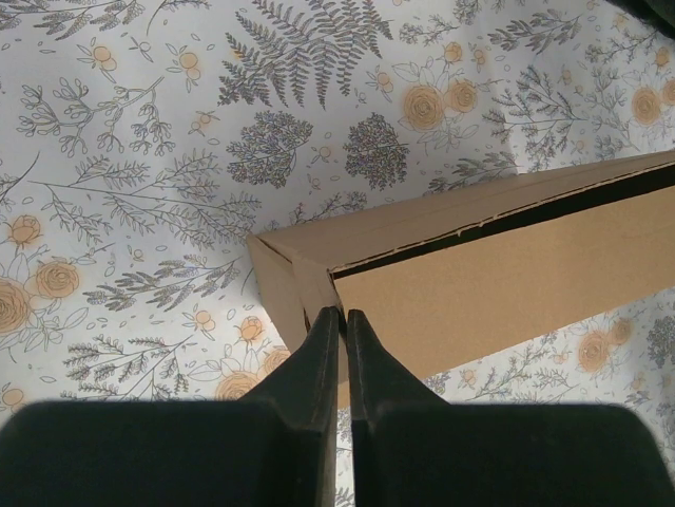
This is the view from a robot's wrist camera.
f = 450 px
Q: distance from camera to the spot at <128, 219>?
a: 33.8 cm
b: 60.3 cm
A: a: 33.8 cm
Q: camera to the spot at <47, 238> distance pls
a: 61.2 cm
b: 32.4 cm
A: b: 32.4 cm
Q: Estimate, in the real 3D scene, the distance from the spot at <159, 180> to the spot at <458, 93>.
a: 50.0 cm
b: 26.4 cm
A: b: 26.4 cm
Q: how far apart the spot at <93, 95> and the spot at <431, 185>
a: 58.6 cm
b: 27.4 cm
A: b: 27.4 cm
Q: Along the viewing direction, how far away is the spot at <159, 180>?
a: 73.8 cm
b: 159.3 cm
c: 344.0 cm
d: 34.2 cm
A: d: 34.2 cm
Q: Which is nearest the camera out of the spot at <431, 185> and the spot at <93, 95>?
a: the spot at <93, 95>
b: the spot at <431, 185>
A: a: the spot at <93, 95>
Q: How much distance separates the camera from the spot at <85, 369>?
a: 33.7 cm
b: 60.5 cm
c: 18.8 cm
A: a: 33.7 cm
